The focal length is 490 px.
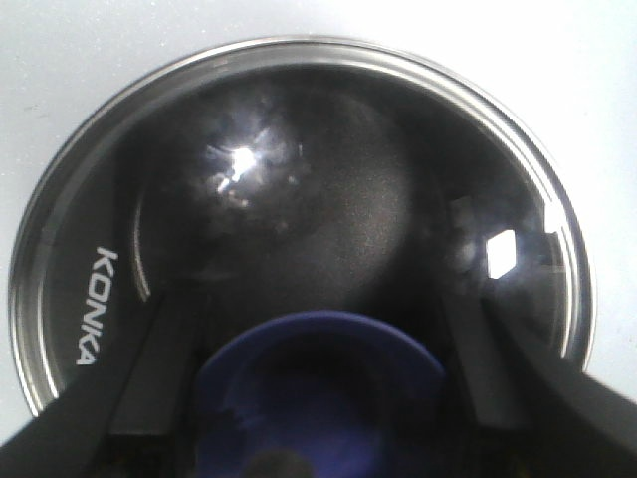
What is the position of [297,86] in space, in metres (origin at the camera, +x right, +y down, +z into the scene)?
(-0.009, -0.051, 0.190)

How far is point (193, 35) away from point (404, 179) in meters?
0.106

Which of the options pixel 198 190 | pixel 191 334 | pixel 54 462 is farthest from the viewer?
pixel 198 190

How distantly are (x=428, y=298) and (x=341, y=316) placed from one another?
11.1cm

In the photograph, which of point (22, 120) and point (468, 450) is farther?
point (22, 120)

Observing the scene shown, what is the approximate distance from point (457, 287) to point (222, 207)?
3.92 inches

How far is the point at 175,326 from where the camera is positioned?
9.6cm

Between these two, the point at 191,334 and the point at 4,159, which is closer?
the point at 191,334

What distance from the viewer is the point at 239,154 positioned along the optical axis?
0.195 m

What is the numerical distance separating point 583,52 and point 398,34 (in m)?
0.084

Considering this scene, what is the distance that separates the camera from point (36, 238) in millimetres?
135

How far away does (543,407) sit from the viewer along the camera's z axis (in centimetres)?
7.9

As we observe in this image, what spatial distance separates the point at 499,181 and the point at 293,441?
10.5 centimetres

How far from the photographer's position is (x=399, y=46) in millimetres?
212

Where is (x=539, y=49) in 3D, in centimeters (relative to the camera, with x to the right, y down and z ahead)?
(9.7, -7.4, 21.7)

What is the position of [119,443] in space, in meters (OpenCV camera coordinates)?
(-0.030, 0.034, 0.073)

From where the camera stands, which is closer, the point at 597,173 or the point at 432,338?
the point at 432,338

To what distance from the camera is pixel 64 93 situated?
20.4 centimetres

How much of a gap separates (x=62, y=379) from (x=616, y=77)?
25.3 cm

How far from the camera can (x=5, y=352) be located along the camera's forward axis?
236 millimetres

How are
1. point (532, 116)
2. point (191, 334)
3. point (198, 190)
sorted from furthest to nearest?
point (532, 116) > point (198, 190) > point (191, 334)

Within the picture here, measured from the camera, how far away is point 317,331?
3.91 inches

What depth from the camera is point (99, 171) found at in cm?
15.5
